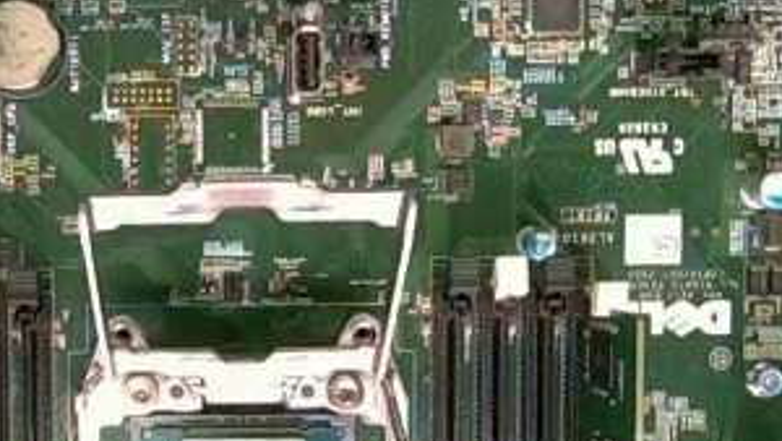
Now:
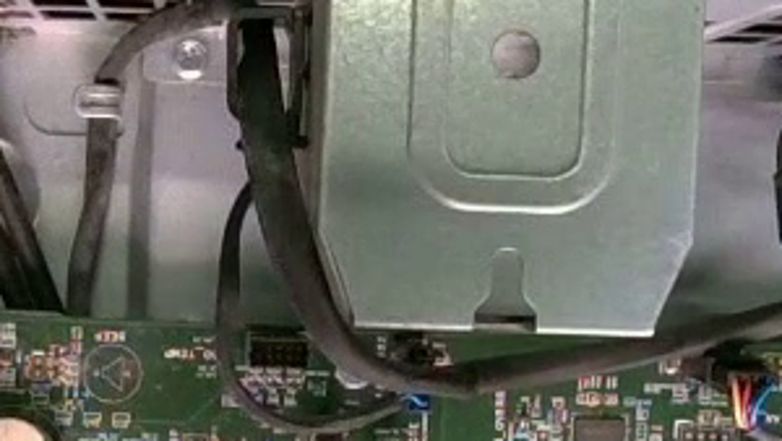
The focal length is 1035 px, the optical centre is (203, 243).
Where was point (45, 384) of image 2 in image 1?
out of view
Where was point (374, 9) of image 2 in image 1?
out of view
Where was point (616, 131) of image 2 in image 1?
out of view
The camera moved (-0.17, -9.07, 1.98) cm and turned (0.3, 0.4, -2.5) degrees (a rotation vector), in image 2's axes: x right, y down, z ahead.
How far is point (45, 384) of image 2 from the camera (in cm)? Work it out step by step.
In image 1: out of view, so can't triangulate
Estimated depth ≈ 21.6 cm
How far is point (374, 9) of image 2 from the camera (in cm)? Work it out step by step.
In image 1: out of view, so can't triangulate
Estimated depth ≈ 13.2 cm
